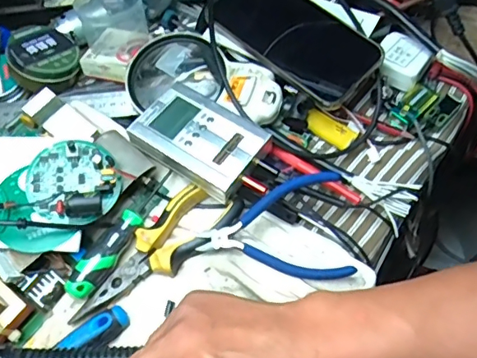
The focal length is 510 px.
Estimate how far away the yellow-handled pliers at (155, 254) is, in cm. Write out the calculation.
Edge pixels: (69, 323), (243, 201)
Physical size across the line of sight: about 16.8 cm
Size in the image = sqrt((243 - 69)^2 + (323 - 201)^2) = 213 px
Distance from the camera = focal length * physical size / size in the image = 510 * 16.8 / 213 = 40.2 cm
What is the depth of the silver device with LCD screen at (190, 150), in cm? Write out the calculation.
Edge pixels: (150, 105), (246, 169)
Physical size across the line of sight: about 9.9 cm
Size in the image = sqrt((246 - 150)^2 + (169 - 105)^2) = 115 px
Distance from the camera = focal length * physical size / size in the image = 510 * 9.9 / 115 = 43.9 cm
